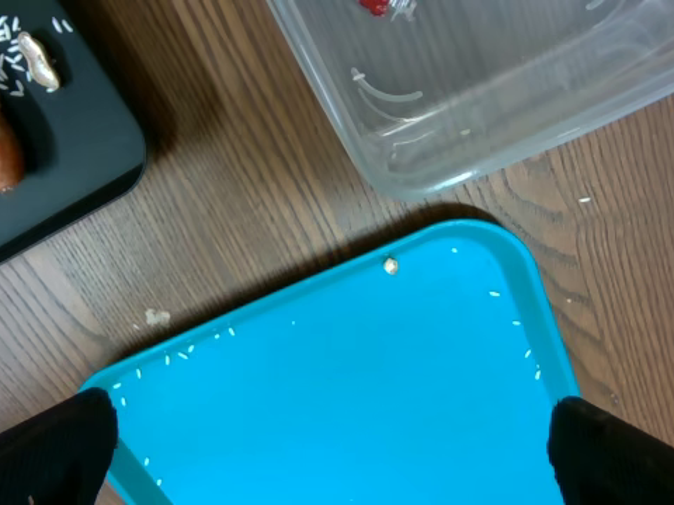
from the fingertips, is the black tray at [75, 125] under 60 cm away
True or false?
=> True
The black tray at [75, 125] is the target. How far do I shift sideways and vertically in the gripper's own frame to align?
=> 13.7 cm left, then 2.8 cm up
